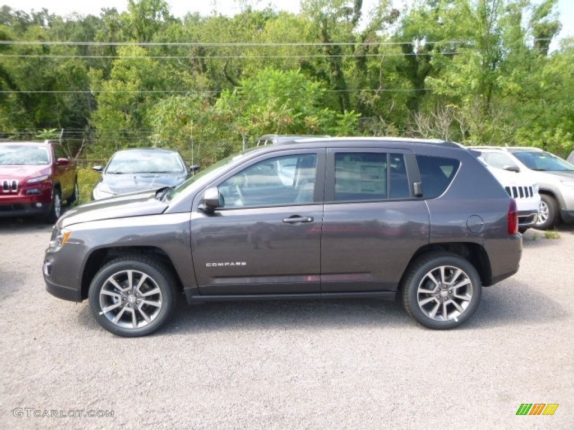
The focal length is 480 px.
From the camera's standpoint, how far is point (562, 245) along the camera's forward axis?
28.0 feet

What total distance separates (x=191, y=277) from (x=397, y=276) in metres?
1.94

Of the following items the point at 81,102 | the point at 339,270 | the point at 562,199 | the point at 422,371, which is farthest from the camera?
the point at 81,102

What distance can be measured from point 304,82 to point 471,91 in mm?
8712

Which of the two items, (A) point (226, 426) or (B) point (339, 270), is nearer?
(A) point (226, 426)

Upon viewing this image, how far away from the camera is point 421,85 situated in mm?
38656

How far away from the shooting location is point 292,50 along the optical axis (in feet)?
125

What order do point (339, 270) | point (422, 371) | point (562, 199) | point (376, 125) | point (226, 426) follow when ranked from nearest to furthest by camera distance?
1. point (226, 426)
2. point (422, 371)
3. point (339, 270)
4. point (562, 199)
5. point (376, 125)

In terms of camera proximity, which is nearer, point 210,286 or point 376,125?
point 210,286

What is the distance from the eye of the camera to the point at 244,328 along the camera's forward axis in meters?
4.61

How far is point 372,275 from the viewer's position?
14.9ft

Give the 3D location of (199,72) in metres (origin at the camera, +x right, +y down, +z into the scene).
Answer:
(-7.52, -12.31, 41.09)

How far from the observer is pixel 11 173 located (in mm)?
9141

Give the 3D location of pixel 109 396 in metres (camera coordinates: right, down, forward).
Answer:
(-1.27, 1.30, 3.41)

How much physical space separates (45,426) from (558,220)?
10.1 metres

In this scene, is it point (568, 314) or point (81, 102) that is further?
point (81, 102)

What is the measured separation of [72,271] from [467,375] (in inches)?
138

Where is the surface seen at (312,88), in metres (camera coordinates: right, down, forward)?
(1.39, -6.88, 25.94)

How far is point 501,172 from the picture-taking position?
9.22 m

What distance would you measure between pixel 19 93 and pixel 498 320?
39651 millimetres

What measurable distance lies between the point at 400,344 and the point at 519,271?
3427 millimetres

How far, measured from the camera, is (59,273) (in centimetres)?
440

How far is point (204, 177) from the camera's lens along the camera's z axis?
4.65 metres
